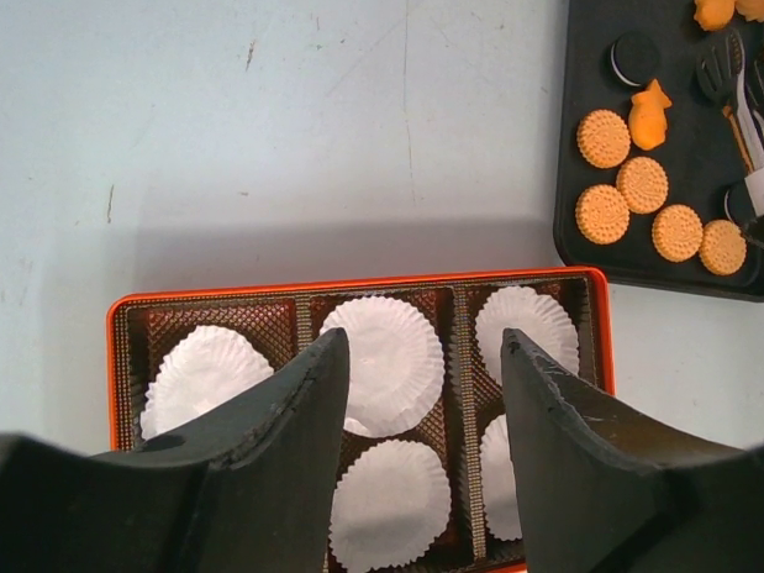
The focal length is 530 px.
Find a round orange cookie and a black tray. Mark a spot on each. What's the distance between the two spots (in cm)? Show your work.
Round orange cookie: at (602, 214), depth ≈ 43.3 cm
Black tray: at (614, 5), depth ≈ 46.4 cm
Difference in the image plane ≈ 18.9 cm
Depth difference = 46.4 - 43.3 = 3.1 cm
Distance = √(difference in the image plane² + depth difference²) = √(18.9² + 3.1²) = 19.2 cm
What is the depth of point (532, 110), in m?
0.435
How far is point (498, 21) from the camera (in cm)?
43.2
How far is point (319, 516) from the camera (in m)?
0.107
